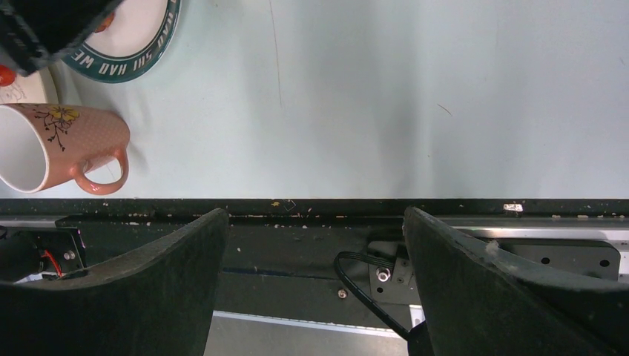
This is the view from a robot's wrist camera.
Splitting the photo into two halves along a vertical line through the gripper, is the mug found in the left or right part?
Answer:
left
Which way, right or left, should the robot turn its wrist to bring the plate @ [121, 51] to the middle of the picture?
Answer:
left
Ignoring the half of the frame that the mug is in, which half remains to look at, right or left?
Answer:
right
